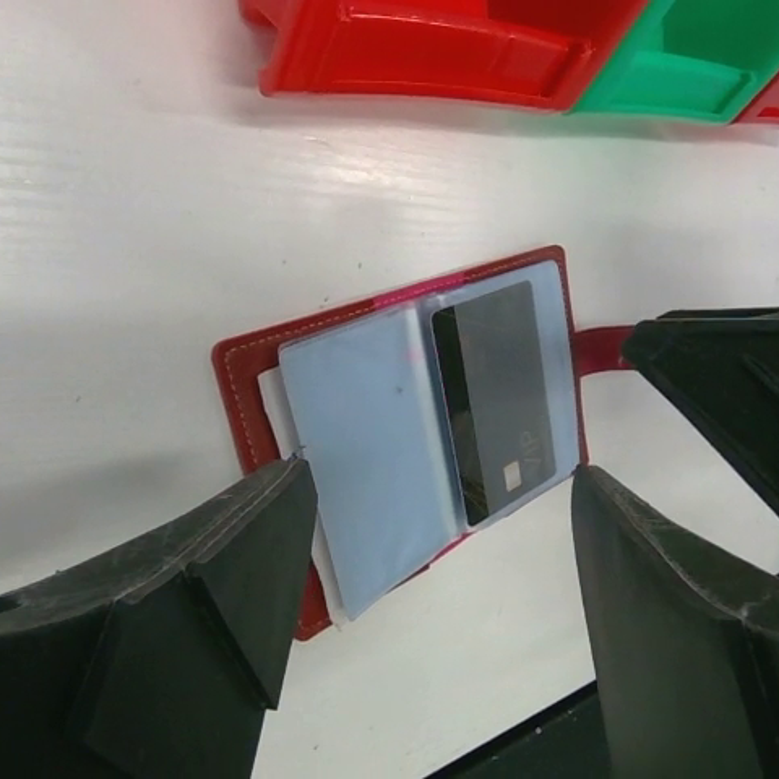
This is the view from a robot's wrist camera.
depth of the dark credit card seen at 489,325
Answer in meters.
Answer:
~0.270 m.
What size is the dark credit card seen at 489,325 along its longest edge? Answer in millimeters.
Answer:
~84 mm.
